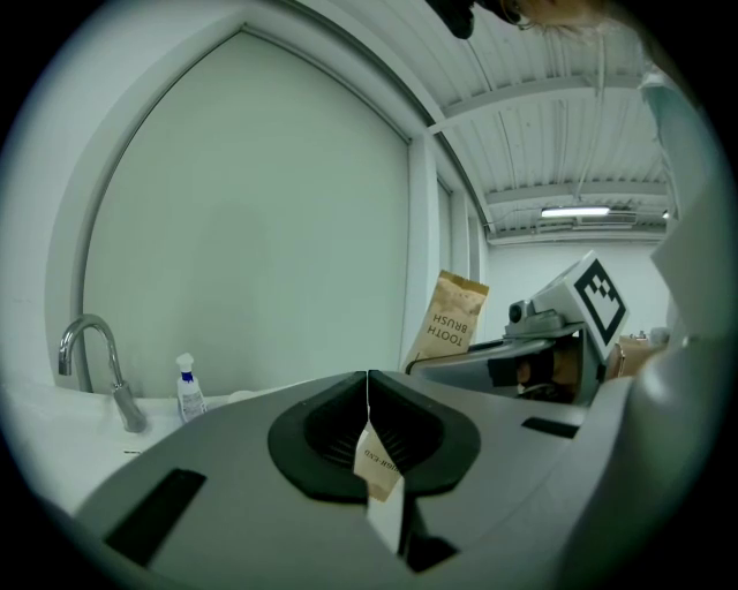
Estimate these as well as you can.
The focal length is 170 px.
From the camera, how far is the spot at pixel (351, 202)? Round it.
That's 0.79 metres.

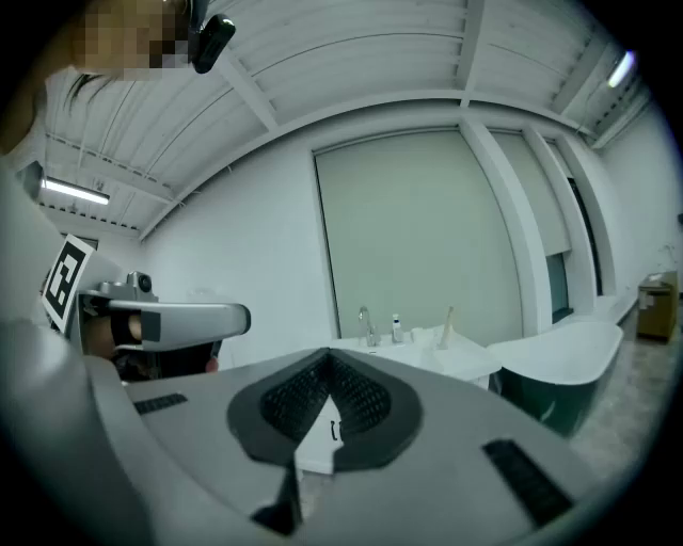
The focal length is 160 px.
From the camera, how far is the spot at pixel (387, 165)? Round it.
That's 1.18 metres.

